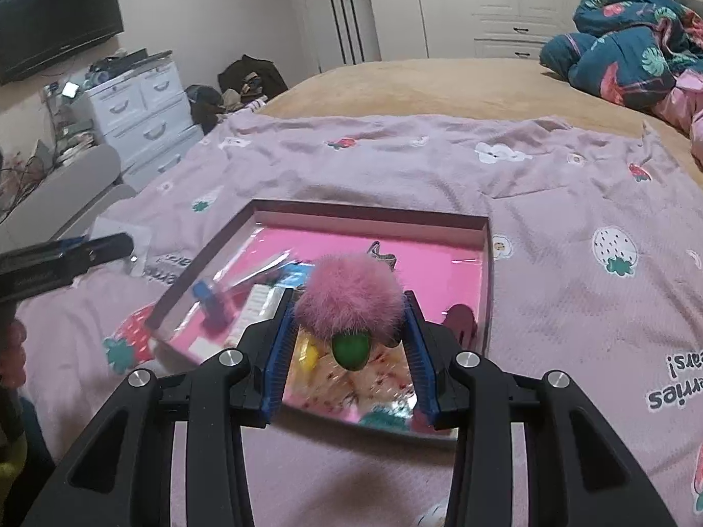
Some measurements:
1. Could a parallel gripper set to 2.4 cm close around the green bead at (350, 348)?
yes
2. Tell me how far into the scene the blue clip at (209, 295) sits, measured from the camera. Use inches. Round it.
11 in
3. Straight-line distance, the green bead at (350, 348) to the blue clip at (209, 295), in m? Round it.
0.22 m
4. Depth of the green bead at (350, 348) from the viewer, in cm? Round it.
9 cm
